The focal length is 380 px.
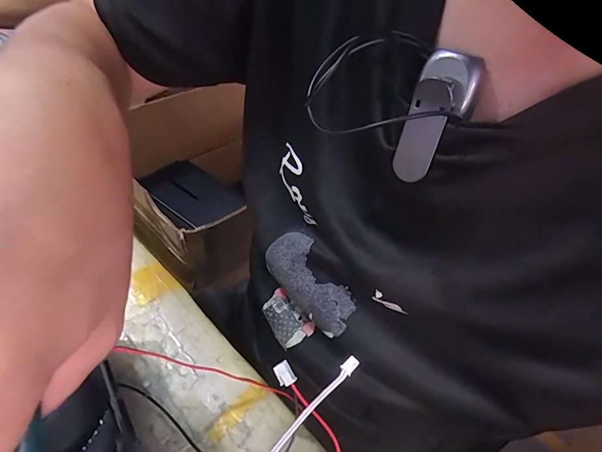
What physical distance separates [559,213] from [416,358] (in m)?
0.123

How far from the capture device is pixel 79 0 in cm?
27.8

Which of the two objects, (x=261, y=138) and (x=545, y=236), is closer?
(x=545, y=236)

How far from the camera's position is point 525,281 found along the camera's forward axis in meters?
0.173

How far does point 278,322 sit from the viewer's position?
0.302 metres

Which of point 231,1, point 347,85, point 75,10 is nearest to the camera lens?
point 347,85

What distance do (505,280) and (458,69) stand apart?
0.320ft

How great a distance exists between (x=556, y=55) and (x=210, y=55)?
217 millimetres

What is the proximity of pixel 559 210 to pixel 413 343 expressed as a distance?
112 mm

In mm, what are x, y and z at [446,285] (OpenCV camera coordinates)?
(74, 30, 191)

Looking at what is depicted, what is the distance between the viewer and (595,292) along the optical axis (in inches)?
6.45

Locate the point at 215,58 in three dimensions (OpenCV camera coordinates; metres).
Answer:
(-0.063, -0.123, 0.277)

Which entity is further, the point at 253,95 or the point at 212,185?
the point at 212,185

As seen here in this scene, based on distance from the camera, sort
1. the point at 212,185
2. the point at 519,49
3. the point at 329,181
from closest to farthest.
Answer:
the point at 519,49 → the point at 329,181 → the point at 212,185

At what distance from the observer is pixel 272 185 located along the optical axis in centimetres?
28.4

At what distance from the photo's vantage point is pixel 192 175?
101.7 cm

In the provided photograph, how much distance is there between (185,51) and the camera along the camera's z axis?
0.271m

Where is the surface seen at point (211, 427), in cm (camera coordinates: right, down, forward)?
(-5.8, 13.0, 24.2)

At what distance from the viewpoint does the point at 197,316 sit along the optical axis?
0.982 ft

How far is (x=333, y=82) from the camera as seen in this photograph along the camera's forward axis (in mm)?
180

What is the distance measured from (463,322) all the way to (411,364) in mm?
60

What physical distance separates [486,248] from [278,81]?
165 mm
